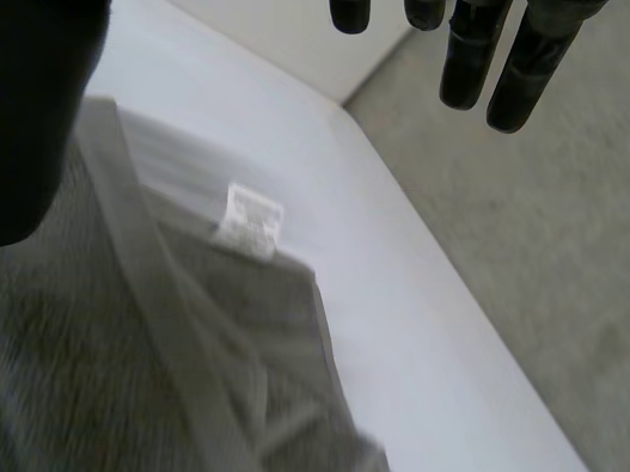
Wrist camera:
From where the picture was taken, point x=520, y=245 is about 64.9 cm away.
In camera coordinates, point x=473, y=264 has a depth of 69.0 cm.
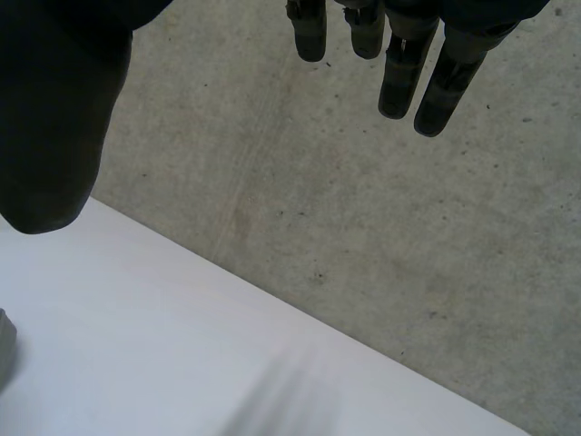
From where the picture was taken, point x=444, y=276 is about 59.4 cm away.
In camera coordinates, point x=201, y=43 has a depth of 68.4 cm.
